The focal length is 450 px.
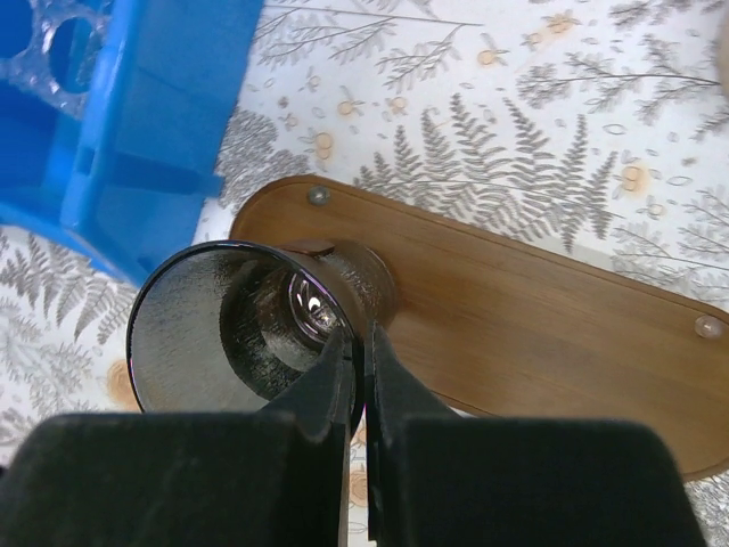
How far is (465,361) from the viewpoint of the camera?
0.25 meters

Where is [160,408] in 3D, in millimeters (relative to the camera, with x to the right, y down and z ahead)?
(-71, 45, 155)

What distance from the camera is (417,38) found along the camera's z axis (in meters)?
0.27

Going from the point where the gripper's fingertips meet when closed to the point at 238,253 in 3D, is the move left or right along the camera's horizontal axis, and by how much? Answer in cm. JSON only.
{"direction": "left", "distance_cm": 4.1}

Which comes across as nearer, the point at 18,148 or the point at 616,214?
the point at 616,214

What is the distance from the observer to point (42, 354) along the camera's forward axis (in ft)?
1.13

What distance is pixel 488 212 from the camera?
26.7cm

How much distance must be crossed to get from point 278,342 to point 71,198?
11.0 cm

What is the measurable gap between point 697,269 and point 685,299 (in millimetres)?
34

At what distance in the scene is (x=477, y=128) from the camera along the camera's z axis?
26.4 cm

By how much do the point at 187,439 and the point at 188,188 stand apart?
25.6 centimetres

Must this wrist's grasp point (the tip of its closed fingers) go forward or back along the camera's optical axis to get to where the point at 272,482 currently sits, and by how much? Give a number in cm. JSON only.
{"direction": "back", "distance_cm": 11.6}

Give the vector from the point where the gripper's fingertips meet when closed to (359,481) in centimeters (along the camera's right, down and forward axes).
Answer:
(0.0, 2.8, -4.7)

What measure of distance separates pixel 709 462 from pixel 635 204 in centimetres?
14.2

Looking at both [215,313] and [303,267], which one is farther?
[215,313]

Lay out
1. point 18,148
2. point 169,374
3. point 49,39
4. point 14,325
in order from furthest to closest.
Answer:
1. point 14,325
2. point 18,148
3. point 49,39
4. point 169,374

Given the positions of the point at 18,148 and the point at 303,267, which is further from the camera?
the point at 18,148

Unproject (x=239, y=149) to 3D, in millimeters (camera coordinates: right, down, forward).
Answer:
(-83, -85, 295)

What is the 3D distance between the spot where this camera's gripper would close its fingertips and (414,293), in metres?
0.11

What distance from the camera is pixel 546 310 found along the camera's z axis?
0.24 m

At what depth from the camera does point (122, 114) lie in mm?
196

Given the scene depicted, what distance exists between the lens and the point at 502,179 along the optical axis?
10.39 inches

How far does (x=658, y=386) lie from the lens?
0.763ft

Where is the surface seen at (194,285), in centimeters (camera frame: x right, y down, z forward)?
(-6.1, 0.2, 15.9)

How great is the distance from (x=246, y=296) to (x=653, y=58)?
9.82 inches

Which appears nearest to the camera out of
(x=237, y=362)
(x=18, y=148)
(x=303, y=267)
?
(x=303, y=267)

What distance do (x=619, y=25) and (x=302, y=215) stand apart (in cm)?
20.5
